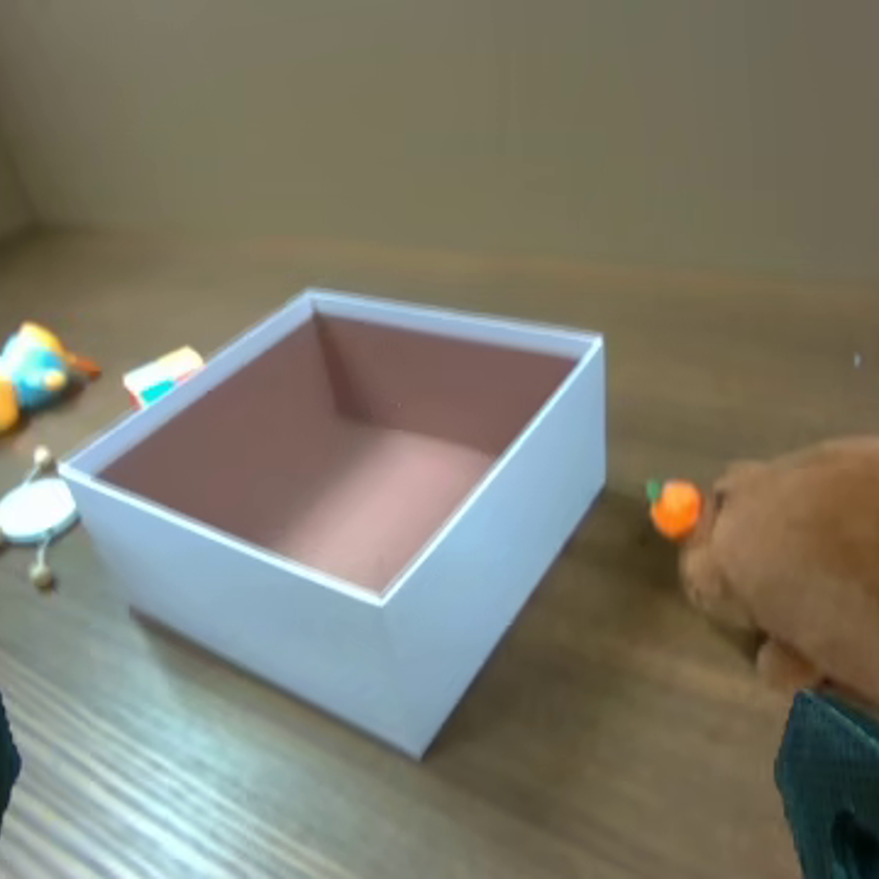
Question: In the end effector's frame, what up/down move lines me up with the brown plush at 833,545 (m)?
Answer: down: 0.080 m

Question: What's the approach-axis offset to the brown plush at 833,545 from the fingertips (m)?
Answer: 0.167 m

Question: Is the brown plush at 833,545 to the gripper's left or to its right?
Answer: right

